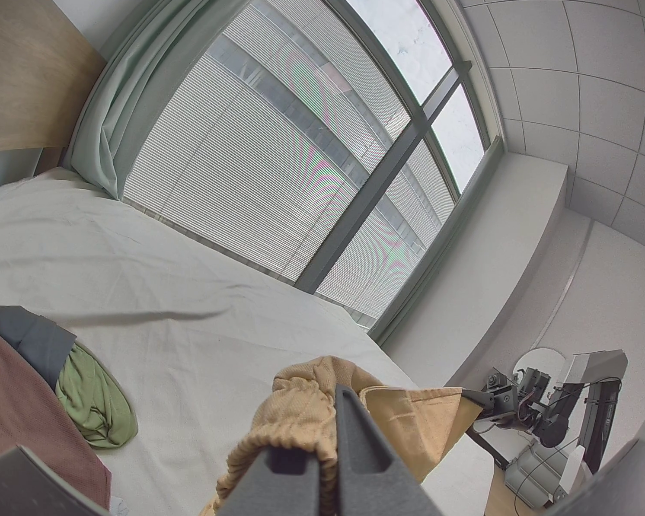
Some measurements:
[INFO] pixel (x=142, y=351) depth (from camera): 0.32 meters
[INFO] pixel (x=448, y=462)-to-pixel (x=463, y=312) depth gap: 1.29 meters
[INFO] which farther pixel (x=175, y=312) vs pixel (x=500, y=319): Pixel (x=500, y=319)
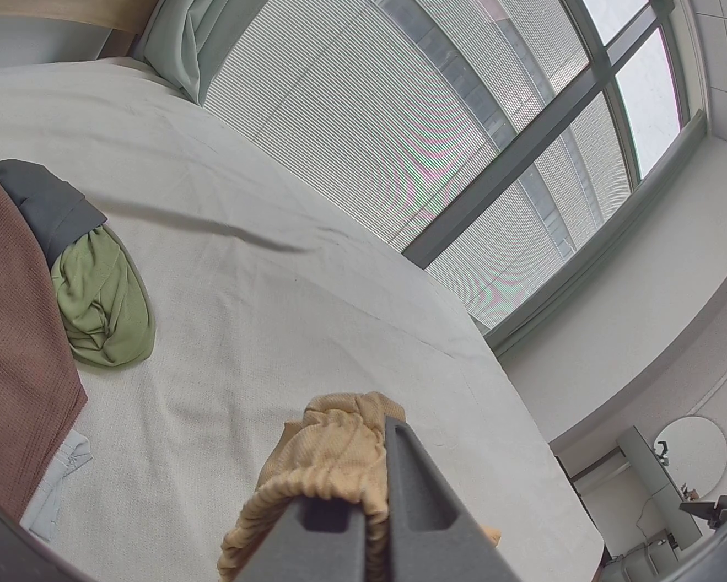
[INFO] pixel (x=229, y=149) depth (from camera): 0.74 meters
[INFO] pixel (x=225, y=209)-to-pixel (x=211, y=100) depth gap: 0.36 meters
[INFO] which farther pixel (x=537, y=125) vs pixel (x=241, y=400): Pixel (x=537, y=125)
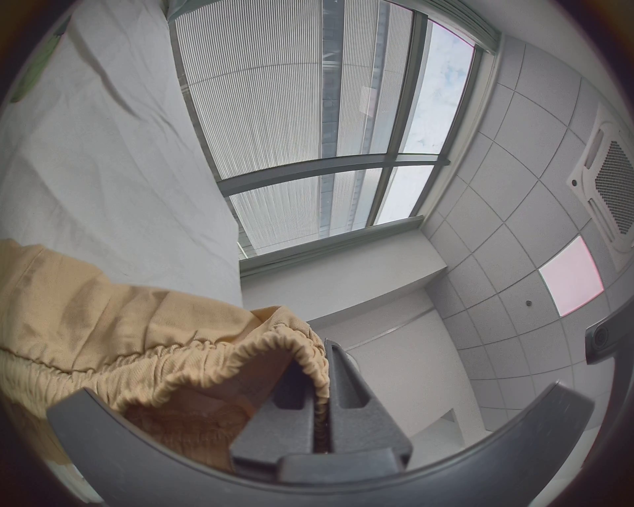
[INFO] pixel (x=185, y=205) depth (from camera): 0.61 meters
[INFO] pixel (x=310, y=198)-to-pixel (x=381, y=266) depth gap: 0.57 meters
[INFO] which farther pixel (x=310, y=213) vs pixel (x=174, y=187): Pixel (x=310, y=213)
